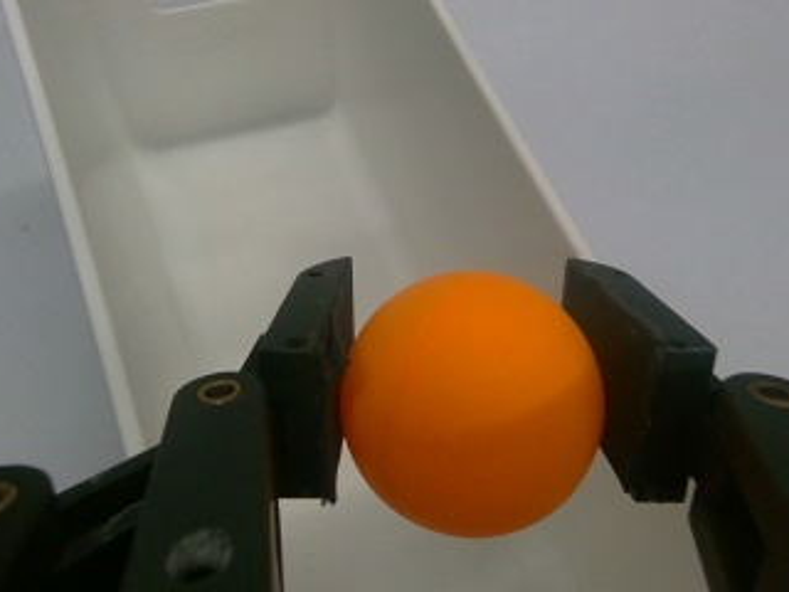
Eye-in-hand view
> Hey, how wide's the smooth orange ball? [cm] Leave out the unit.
4.2
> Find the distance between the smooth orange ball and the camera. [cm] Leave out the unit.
8.0
